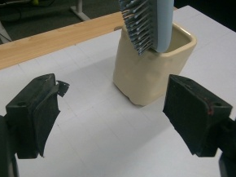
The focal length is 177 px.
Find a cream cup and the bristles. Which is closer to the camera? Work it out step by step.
Cream cup: pixel (150, 71), depth ≈ 22.3 cm
Bristles: pixel (137, 24), depth ≈ 16.2 cm
Compare the depths: 16.2 < 22.3
Closer to the camera: bristles
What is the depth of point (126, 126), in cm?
26.5
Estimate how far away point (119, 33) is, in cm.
41.9
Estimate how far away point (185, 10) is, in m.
0.52
